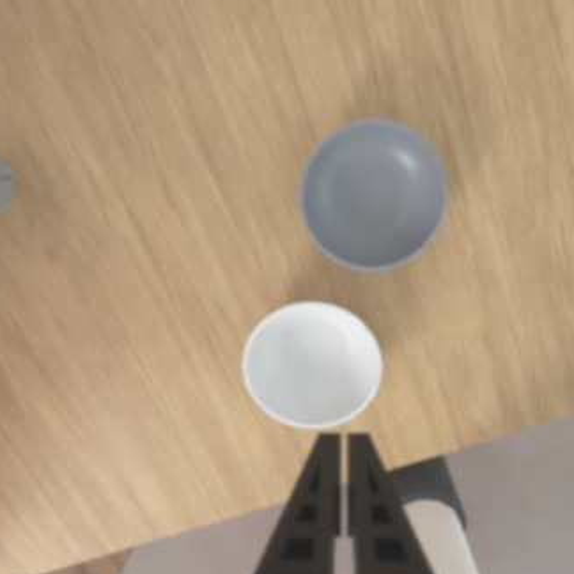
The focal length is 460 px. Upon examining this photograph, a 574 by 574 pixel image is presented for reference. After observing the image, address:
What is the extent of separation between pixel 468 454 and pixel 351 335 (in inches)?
19.55

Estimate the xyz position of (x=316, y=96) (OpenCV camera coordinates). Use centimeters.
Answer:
(2.5, -15.0, 36.5)

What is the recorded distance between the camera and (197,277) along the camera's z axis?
0.42 metres

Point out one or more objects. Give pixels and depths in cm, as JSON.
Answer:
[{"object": "bowl", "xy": [372, 193], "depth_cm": 37.7}]

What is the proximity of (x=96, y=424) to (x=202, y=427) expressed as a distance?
0.345 feet

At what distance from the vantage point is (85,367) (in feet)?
1.50

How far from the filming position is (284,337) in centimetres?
42.2

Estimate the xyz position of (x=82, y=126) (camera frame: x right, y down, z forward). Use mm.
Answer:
(-162, -128, 391)

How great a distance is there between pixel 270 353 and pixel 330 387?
6.6cm

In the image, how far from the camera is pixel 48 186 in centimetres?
40.8

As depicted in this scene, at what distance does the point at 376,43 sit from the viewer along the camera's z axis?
34.9 cm

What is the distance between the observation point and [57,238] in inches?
16.56

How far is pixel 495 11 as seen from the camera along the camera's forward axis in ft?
1.09

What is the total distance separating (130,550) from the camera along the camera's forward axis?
147.4 cm
